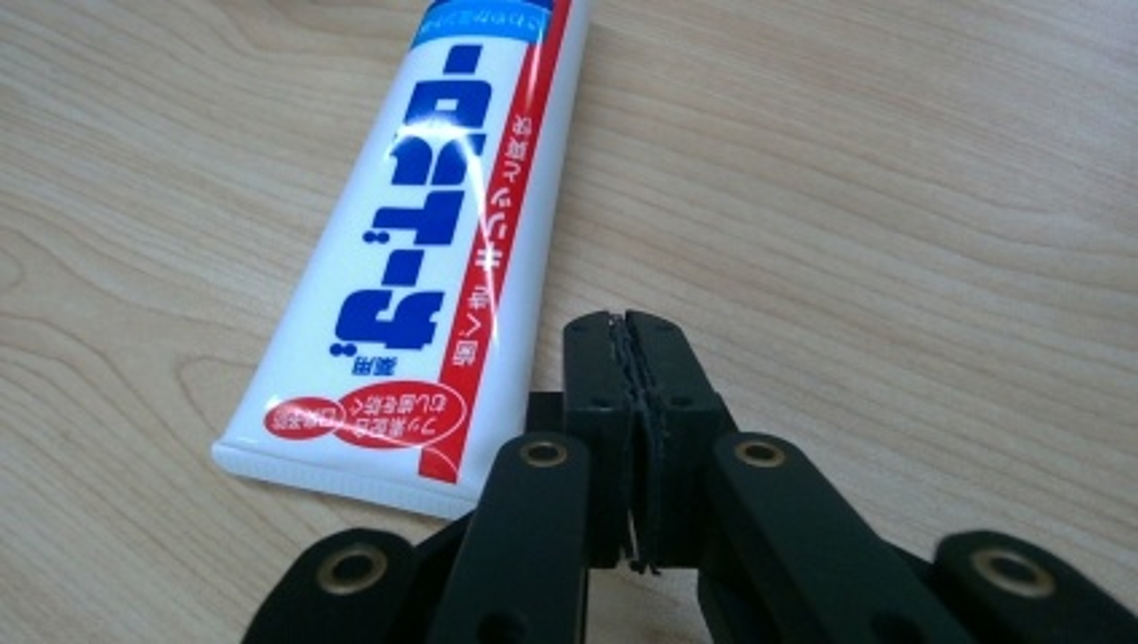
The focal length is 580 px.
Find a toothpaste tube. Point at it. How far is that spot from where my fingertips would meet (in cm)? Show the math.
Where the fingertips would meet: pixel (613, 366), depth ~ 11.2 cm
Toothpaste tube: pixel (382, 409), depth ~ 11.0 cm
Forward = object depth - fingertip depth = 11.0 - 11.2 = -0.2 cm
Right of the fingertips ~ -4.4 cm
Down from the fingertips ~ 0.8 cm
Straight-line distance = sqrt(forward**2 + right**2 + down**2) = sqrt((-0.2)**2 + (-4.4)**2 + 0.8**2) = 4.5 cm
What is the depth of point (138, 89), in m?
0.17
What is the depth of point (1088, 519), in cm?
11.2
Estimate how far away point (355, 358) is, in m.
0.11
